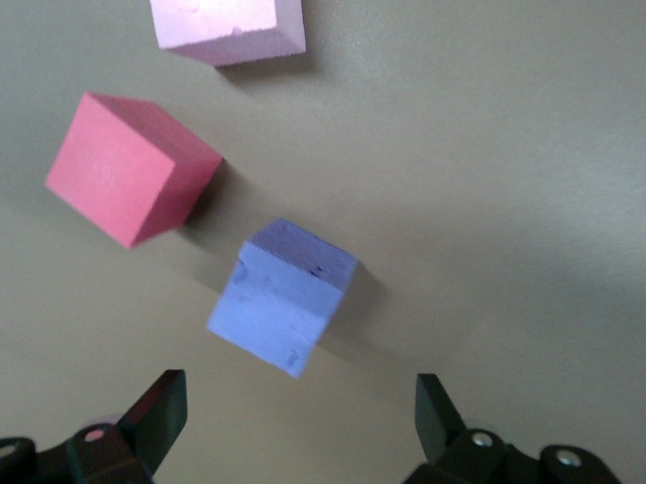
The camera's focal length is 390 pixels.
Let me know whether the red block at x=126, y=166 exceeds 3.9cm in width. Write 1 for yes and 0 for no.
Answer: 1
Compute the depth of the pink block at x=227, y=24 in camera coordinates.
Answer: 17.7cm
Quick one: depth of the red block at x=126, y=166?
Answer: 20.5cm
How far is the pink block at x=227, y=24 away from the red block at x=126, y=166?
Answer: 8.9cm
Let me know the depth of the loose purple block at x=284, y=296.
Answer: 20.9cm
